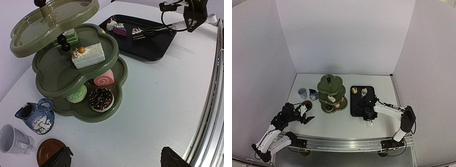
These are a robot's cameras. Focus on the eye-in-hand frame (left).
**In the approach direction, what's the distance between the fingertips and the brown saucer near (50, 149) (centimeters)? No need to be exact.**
14 cm from the fingertips.

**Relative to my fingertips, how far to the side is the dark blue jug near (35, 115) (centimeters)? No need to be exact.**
My estimate is 22 cm left.

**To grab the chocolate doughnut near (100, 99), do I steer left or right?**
Hmm, left.

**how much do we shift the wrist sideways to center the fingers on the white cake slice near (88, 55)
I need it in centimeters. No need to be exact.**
6 cm left, more or less.

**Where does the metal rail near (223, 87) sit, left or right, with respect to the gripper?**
Easy: right.

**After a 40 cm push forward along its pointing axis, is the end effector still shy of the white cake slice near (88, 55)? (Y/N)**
N

